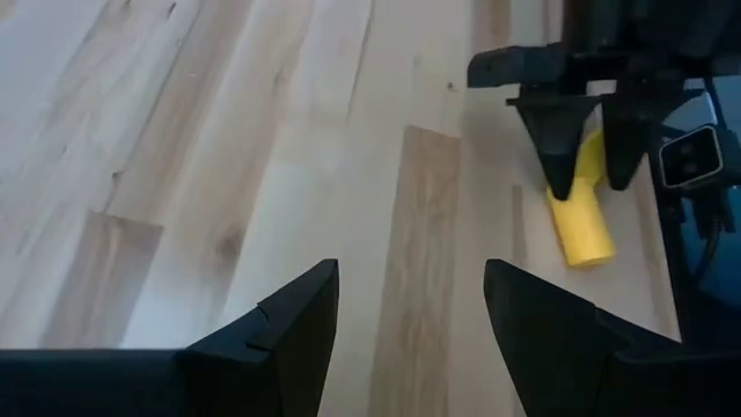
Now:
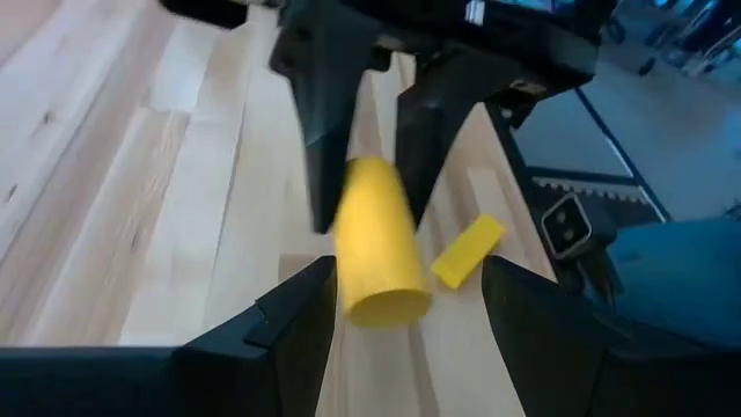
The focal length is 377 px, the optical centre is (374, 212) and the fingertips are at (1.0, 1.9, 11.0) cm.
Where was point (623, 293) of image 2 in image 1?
[731, 233]
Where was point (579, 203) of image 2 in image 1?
[715, 135]
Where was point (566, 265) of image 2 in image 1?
[672, 199]
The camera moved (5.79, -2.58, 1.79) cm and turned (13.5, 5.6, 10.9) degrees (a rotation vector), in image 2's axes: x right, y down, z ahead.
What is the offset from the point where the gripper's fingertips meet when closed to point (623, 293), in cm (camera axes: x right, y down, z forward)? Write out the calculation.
In image 1: (731, 233)
Lens distortion: small
Without the rotation = (731, 233) rotated by (-13.5, -5.6, -10.9) degrees = (679, 257)
Disparity in x = 679 − 623 = 56 px
Pixels from centre = 679 − 374 = 305 px
Depth = (focal length × move right − pixels from centre × move ahead) ÷ disparity = (377 × 5.79 − 305 × 1.79) ÷ 56 = (2182.83 − 545.95) ÷ 56 = 1636.88 ÷ 56 = 29.2 cm
Right of the camera ≈ 19.6 cm
Down from the camera ≈ 6.4 cm
Offset = (right, down, depth) − fingertips = (19.6, 6.4, 29.2) − (1.0, 1.9, 11.0) = (18.6, 4.5, 18.2) cm
If I closed now, would that point be between the fingertips? no
